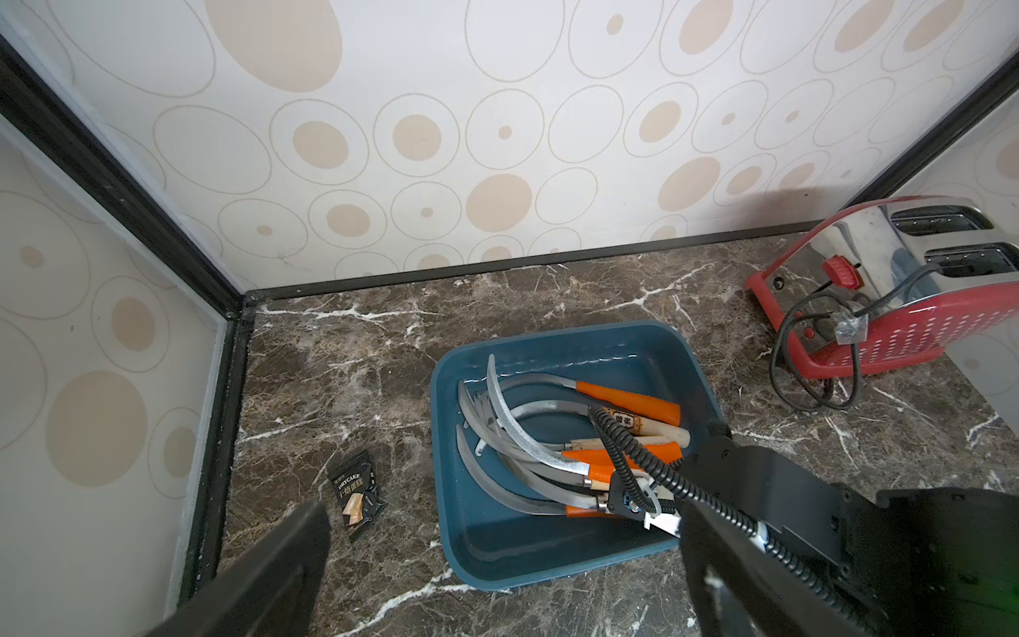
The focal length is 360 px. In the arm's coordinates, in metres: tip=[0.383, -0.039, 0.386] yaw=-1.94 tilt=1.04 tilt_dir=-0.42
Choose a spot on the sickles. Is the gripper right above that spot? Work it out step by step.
Sickles: at (623, 397)
Going straight down, the gripper lands at: (482, 550)
Offset right in the picture: about 0.193 m
Offset up in the picture: about 0.168 m
Picture right, in the arm's axes = (cos(yaw), sin(yaw)) = (cos(-1.94), sin(-1.94)) = (-0.361, -0.933)
Picture up, in the arm's axes = (-sin(yaw), cos(yaw)) = (0.933, -0.361)
Move = offset right * picture right + offset up * picture up = 0.193 * (-0.361, -0.933) + 0.168 * (0.933, -0.361) = (0.087, -0.241) m
Goal = tip + move = (0.383, -0.039) + (0.087, -0.241) = (0.470, -0.280) m
Distance to move = sqrt(0.087^2 + (-0.241)^2) = 0.256 m
Lined up (within 0.02 m)? 0.256 >= 0.02, so no
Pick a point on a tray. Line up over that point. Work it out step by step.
Tray: at (495, 543)
Going straight down, the gripper lands at: (482, 550)
Offset right in the picture: about 0.016 m
Offset up in the picture: about 0.005 m
Picture right, in the arm's axes = (cos(yaw), sin(yaw)) = (cos(-1.94), sin(-1.94)) = (-0.361, -0.933)
Picture up, in the arm's axes = (-sin(yaw), cos(yaw)) = (0.933, -0.361)
Move = offset right * picture right + offset up * picture up = 0.016 * (-0.361, -0.933) + 0.005 * (0.933, -0.361) = (-0.001, -0.017) m
Goal = tip + move = (0.383, -0.039) + (-0.001, -0.017) = (0.382, -0.056) m
Distance to move = sqrt((-0.001)^2 + (-0.017)^2) = 0.017 m
Lined up to begin with (within 0.02 m)? 0.017 < 0.02, so yes
